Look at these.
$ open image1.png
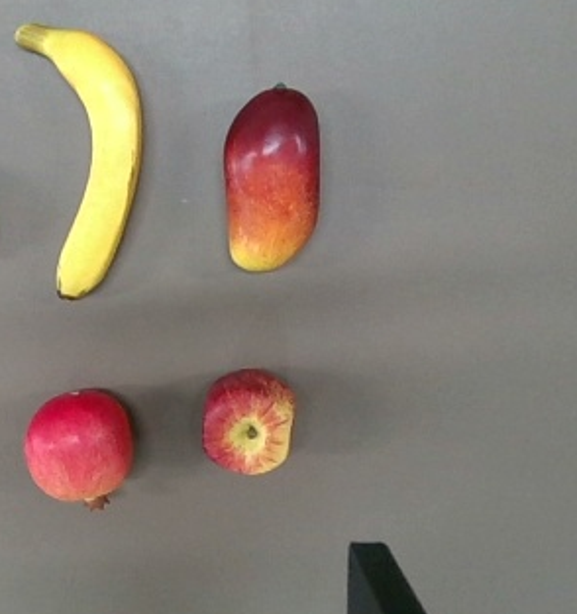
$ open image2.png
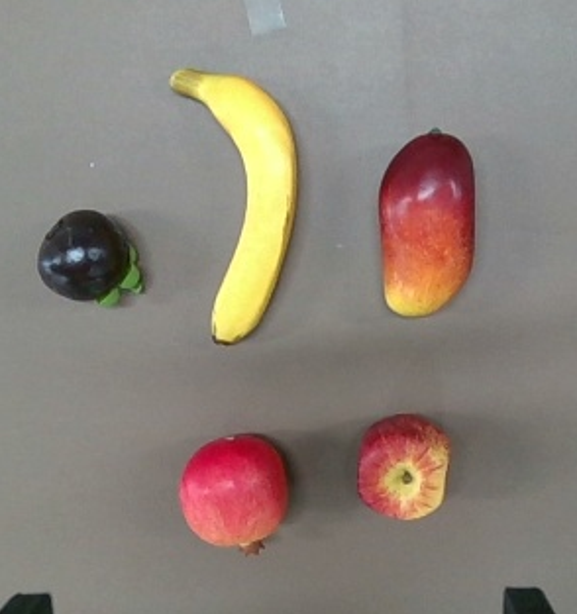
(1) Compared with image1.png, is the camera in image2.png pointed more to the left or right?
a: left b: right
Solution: a
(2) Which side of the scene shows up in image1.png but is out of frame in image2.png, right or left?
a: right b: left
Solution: a
